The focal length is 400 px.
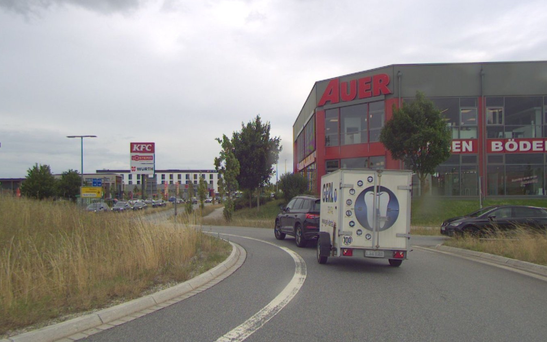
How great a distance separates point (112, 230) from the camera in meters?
9.35

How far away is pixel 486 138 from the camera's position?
114 feet

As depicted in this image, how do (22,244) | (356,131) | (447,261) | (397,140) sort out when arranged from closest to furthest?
(22,244), (447,261), (397,140), (356,131)

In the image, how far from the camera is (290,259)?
31.1 ft

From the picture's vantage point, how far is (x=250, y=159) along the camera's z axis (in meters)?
33.6

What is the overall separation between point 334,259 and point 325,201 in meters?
1.34

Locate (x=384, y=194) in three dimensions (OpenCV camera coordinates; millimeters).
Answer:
(2171, 451, 8117)

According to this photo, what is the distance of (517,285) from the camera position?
732 centimetres

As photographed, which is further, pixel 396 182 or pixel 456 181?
pixel 456 181

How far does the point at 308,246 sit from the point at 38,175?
2131 inches

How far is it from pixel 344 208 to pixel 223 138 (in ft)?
69.5

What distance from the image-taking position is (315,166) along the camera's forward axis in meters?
38.4

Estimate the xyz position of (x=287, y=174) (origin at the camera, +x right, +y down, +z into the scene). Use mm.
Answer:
(1281, 366, 37092)

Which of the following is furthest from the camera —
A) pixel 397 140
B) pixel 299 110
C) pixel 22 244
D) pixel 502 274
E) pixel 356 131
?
pixel 299 110

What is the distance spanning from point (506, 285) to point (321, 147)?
31123 mm

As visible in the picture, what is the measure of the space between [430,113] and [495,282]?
2182 cm

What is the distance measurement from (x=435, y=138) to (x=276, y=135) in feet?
44.8

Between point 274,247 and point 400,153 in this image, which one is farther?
point 400,153

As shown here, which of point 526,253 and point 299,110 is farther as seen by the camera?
point 299,110

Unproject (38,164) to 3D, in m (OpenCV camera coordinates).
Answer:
(-33.80, -0.98, 55.09)

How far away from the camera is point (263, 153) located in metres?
33.9

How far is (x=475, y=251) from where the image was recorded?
12.0m

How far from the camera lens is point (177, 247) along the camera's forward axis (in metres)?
8.79
